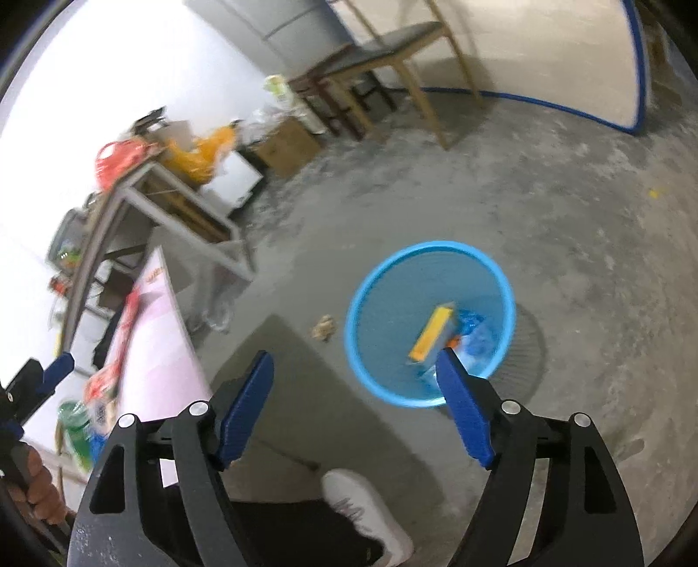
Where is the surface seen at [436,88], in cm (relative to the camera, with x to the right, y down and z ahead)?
(41.4, -102.3, 106.7)

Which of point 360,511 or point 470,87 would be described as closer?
point 360,511

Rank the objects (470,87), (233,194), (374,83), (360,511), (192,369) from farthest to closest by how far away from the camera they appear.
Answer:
(233,194) > (374,83) > (470,87) > (360,511) > (192,369)

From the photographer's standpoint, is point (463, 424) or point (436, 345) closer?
point (463, 424)

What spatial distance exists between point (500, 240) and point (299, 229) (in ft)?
2.63

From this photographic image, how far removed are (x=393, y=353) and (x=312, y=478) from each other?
41.6 cm

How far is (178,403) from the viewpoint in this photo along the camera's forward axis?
0.717ft

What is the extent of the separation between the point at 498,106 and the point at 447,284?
0.97 meters

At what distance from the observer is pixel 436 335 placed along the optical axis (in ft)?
1.68

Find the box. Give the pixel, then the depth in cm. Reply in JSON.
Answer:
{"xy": [430, 333], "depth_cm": 52.0}

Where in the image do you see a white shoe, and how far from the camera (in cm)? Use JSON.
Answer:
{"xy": [371, 514], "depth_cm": 38.3}

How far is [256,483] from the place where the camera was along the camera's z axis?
0.62 m

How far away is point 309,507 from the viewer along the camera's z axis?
0.38m

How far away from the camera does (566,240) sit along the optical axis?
50.9cm

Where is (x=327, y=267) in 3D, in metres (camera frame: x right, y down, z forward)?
(-0.095, -0.067, 0.900)

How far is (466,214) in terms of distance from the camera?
0.71 meters

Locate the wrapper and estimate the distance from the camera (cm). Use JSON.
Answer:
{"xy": [473, 327], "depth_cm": 50.6}

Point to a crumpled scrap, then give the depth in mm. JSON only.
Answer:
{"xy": [324, 327], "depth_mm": 752}

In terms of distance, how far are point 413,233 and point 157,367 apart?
715 mm

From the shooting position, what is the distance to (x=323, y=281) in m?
0.88

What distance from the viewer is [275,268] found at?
1.07 metres
